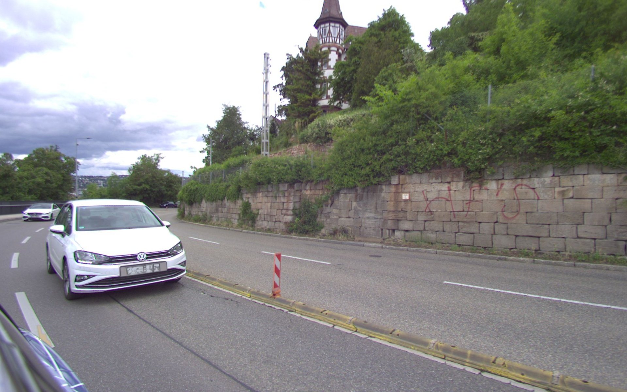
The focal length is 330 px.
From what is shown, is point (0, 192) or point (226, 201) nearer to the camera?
point (226, 201)

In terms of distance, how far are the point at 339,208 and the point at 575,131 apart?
7353mm

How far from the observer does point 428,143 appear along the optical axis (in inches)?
393

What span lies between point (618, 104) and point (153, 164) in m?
79.1

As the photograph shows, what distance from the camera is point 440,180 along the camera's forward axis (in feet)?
32.2

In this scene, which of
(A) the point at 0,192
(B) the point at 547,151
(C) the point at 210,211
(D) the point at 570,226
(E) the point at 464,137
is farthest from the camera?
(A) the point at 0,192

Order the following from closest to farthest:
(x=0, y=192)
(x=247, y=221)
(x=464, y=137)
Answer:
1. (x=464, y=137)
2. (x=247, y=221)
3. (x=0, y=192)

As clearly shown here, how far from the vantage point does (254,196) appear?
686 inches

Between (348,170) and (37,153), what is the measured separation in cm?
5211

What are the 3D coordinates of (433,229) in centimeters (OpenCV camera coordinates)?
(380, 103, 991)

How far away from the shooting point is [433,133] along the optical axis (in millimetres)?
10418

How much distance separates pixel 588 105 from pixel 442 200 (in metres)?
3.98

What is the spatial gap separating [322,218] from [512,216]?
672 centimetres

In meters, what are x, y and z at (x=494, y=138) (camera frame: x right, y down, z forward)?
(5.22, -1.55, 9.12)

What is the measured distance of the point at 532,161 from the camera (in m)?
8.34

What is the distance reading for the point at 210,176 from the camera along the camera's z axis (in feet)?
81.3

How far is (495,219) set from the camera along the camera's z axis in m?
8.79

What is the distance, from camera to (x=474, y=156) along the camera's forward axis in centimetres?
910

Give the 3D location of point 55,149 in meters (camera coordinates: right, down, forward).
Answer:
(-41.42, -7.22, 53.17)

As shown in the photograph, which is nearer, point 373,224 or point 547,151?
point 547,151

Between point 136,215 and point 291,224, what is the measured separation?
8108 mm

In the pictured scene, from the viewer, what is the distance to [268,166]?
16736 mm

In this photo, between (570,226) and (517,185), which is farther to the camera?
(517,185)
